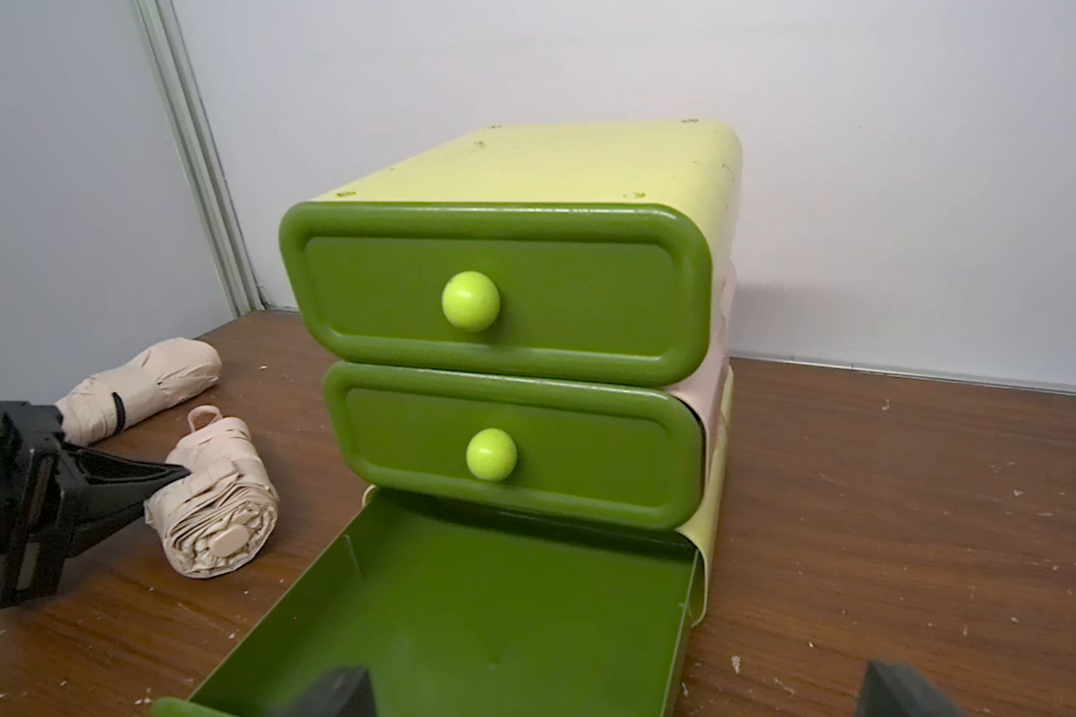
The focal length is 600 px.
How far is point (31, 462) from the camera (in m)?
0.347
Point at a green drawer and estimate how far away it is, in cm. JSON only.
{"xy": [608, 444], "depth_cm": 27.9}
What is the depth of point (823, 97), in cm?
52.8
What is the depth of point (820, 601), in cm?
35.3
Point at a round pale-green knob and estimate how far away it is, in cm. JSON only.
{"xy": [471, 296], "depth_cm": 25.1}
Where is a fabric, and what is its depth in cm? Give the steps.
Pixel: (216, 511)
Edges: (180, 481), (273, 528)
Apparent size = sqrt((273 - 180)^2 + (528 - 481)^2) = 104 px
Physical size ≈ 6.8 cm
Distance from the camera = focal length * physical size / apparent size = 600 * 6.8 / 104 = 39.2 cm
